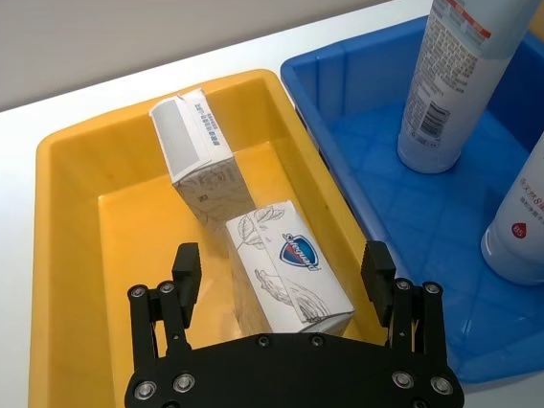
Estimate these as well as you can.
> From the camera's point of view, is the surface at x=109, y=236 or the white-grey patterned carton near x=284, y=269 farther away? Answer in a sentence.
In this photo, of the white-grey patterned carton near x=284, y=269 and the surface at x=109, y=236, the more distant one is the surface at x=109, y=236.
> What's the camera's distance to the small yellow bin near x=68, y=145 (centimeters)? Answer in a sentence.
The photo places the small yellow bin near x=68, y=145 at a depth of 27.1cm.
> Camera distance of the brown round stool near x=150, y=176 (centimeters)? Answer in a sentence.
This photo doesn't show any brown round stool.
